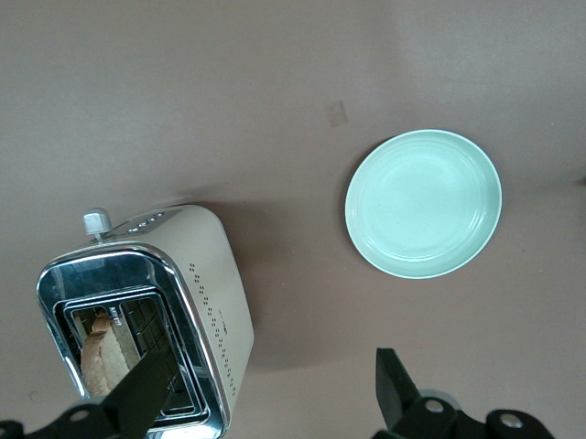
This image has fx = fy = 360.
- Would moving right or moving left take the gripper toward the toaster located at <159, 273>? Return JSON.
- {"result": "left"}
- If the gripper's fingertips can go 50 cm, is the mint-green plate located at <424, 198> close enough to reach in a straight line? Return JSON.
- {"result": true}
